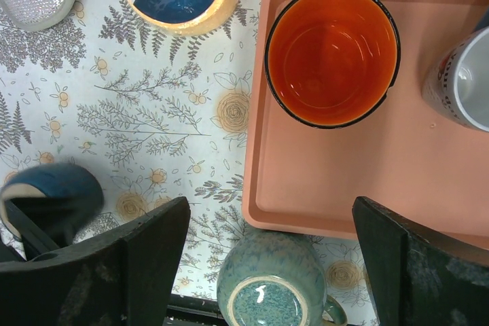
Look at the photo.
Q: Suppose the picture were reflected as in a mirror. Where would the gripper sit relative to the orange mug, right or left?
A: right
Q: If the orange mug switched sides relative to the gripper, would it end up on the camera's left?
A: yes
